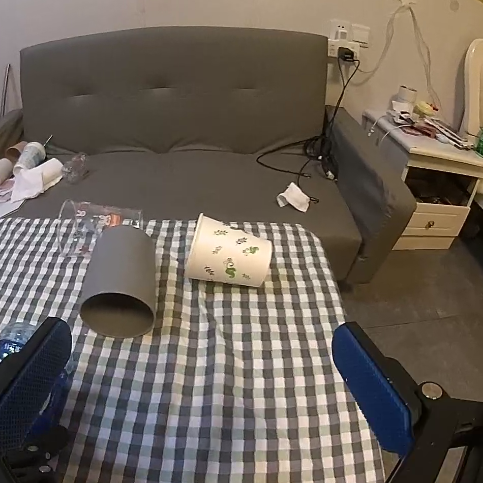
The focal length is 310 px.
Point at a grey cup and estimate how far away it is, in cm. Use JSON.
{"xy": [128, 254], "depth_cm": 29.1}
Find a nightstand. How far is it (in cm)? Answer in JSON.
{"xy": [436, 193], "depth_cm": 106.8}
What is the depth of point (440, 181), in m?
1.070
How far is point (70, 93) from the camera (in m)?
1.009
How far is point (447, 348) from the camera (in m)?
0.755
